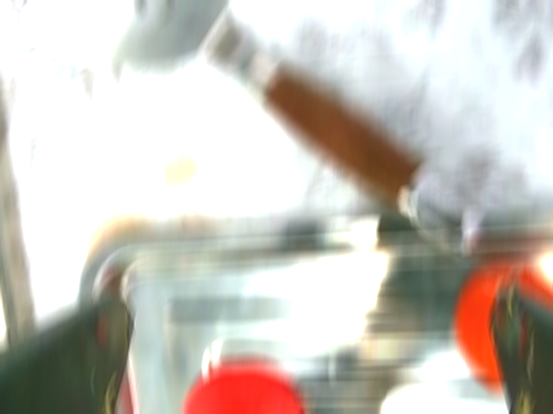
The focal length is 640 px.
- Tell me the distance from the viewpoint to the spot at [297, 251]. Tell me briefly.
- In camera coordinates, the spot at [297, 251] has a depth of 312 mm.
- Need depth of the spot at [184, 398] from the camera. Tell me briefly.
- From the viewpoint of this photo, the spot at [184, 398] is 341 mm away.
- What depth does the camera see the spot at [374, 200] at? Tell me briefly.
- The distance from the camera to the spot at [374, 200] is 303 mm.
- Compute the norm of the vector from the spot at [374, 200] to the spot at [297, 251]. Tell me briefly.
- Taking depth into account, the spot at [374, 200] and the spot at [297, 251] are 45 mm apart.
